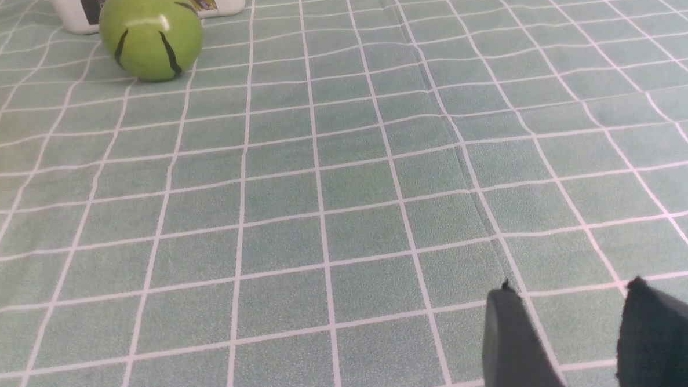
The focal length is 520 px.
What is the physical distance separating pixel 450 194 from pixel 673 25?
28.5cm

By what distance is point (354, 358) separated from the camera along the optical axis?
24.8 cm

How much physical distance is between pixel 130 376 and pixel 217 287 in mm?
60

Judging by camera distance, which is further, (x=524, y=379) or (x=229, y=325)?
(x=229, y=325)

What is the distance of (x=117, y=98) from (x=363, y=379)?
1.064 ft

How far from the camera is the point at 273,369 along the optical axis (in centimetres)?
24.9

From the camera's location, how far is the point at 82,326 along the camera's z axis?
0.278 meters

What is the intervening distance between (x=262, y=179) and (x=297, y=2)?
276mm

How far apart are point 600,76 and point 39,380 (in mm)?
411

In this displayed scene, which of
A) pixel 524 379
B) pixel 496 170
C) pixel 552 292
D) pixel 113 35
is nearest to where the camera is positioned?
pixel 524 379

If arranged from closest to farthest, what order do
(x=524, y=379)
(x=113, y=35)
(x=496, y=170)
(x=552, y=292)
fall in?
(x=524, y=379) < (x=552, y=292) < (x=496, y=170) < (x=113, y=35)

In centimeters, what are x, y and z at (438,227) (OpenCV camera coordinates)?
(5.5, 2.0, 30.3)

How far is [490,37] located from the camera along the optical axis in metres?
0.458

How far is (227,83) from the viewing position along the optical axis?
1.460ft

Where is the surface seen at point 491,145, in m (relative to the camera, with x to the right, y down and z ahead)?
(0.100, -0.032, 0.352)

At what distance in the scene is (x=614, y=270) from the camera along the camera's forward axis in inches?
10.56

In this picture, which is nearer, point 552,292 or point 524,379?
point 524,379

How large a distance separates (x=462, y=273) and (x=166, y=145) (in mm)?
234

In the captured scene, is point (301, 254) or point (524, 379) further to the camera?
point (301, 254)

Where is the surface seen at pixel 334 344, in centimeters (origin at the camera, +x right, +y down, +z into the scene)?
(-0.5, 7.3, 25.5)

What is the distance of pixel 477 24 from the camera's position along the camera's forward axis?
48.0 centimetres

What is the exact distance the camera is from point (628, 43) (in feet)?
1.406

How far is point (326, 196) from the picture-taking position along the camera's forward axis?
332mm
